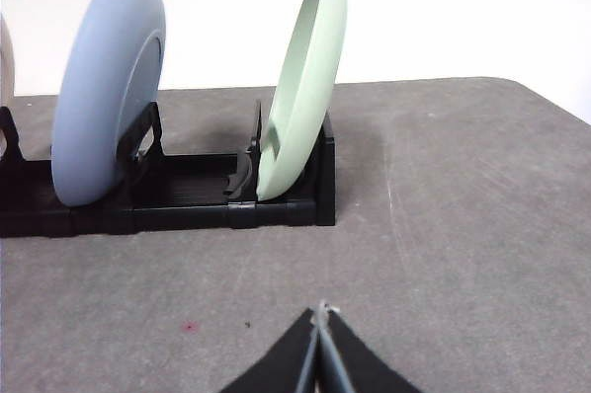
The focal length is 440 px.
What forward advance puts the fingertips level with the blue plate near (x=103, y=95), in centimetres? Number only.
19.3
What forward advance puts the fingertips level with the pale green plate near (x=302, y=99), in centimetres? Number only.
18.8
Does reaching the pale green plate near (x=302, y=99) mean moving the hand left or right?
left
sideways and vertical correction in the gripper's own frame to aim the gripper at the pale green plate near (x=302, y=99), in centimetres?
left by 1.3, up by 4.8
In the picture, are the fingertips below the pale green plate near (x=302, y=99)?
yes
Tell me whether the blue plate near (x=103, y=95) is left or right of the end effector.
left
